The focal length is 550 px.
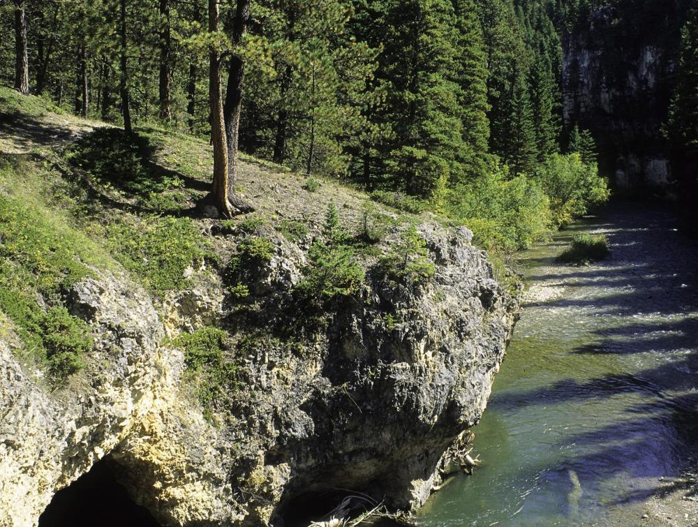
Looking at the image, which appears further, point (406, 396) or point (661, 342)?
point (661, 342)

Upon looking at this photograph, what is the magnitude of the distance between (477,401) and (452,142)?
16987 mm

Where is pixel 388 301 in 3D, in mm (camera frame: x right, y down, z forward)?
(929, 888, 12891)

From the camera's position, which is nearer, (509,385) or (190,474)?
(190,474)

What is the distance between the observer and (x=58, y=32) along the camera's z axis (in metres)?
24.5

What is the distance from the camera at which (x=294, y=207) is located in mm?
15117

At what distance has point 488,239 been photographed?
27.0 meters

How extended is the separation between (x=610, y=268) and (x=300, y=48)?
30.9m

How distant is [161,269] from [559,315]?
23.2m

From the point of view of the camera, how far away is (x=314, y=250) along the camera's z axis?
13211 millimetres

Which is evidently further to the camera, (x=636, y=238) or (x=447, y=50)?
(x=636, y=238)

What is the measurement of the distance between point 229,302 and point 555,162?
4970cm

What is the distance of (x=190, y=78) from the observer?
26.5 metres

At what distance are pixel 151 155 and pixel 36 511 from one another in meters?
10.1

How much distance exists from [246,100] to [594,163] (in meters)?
52.2

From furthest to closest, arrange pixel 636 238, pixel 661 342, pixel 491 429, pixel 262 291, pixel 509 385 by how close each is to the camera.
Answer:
1. pixel 636 238
2. pixel 661 342
3. pixel 509 385
4. pixel 491 429
5. pixel 262 291

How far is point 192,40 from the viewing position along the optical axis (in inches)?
457

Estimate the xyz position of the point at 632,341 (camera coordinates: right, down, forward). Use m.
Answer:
(12.89, 3.56, 24.91)

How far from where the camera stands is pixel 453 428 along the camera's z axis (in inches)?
548

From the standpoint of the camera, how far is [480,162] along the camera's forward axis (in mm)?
41344

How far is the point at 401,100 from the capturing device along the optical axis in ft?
84.6

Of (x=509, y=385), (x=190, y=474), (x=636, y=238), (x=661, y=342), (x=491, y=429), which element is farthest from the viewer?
(x=636, y=238)

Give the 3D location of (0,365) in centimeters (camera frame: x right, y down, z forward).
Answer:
(-467, 136, 732)
